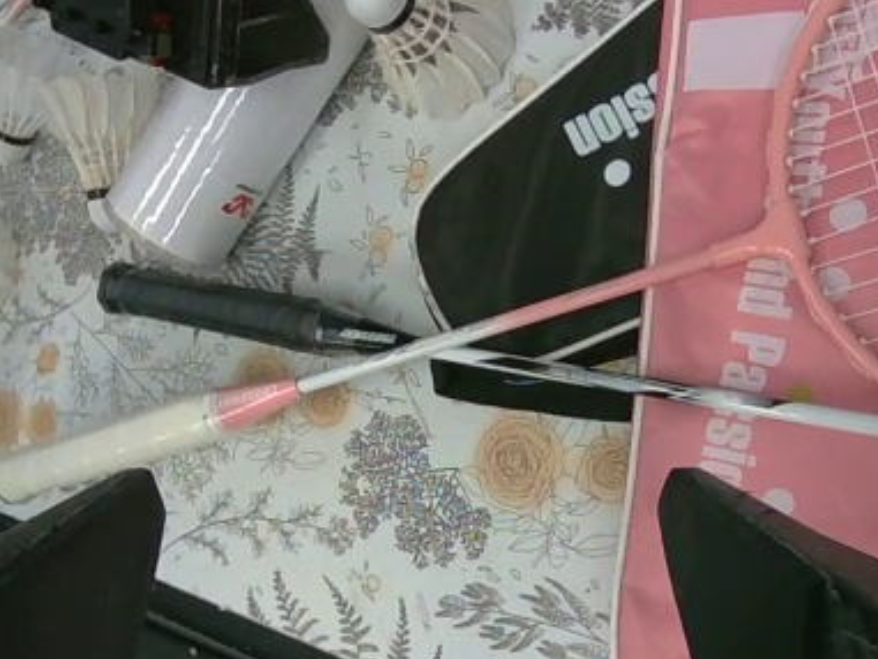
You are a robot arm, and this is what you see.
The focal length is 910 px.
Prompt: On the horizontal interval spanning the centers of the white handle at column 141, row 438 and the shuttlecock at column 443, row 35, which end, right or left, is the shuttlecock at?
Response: Right.

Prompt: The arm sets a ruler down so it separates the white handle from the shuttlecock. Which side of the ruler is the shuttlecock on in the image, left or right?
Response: Right.

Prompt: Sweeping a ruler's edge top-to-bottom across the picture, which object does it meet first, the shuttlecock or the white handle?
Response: The shuttlecock.

